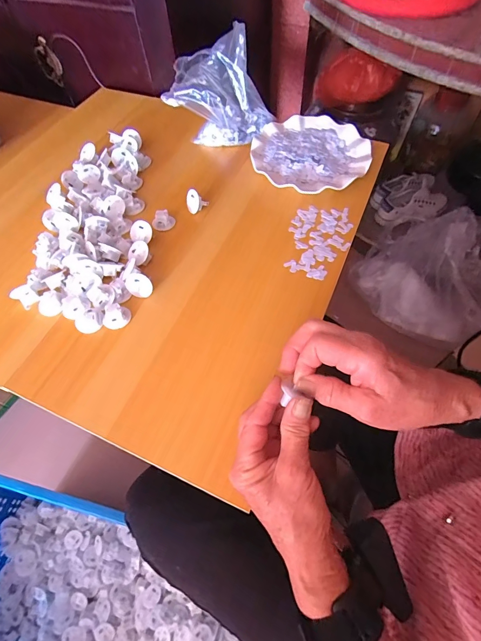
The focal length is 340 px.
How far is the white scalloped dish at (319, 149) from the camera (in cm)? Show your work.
Edge pixels: (250, 154), (371, 154)
Physical size ≈ 19.2 cm
Apparent size = 371 − 250 = 121 px
Distance = focal length × physical size ÷ apparent size = 340 × 19.2 ÷ 121 = 54.0 cm
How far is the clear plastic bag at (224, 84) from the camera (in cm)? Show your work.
Edge pixels: (194, 53), (251, 142)
Physical size ≈ 17.2 cm
Apparent size = √((251 − 194)² + (142 − 53)²) = 106 px
Distance = focal length × physical size ÷ apparent size = 340 × 17.2 ÷ 106 = 55.2 cm
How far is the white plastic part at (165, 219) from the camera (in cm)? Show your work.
Edge pixels: (152, 221), (175, 221)
Physical size ≈ 3.4 cm
Apparent size = 175 − 152 = 23 px
Distance = focal length × physical size ÷ apparent size = 340 × 3.4 ÷ 23 = 50.3 cm
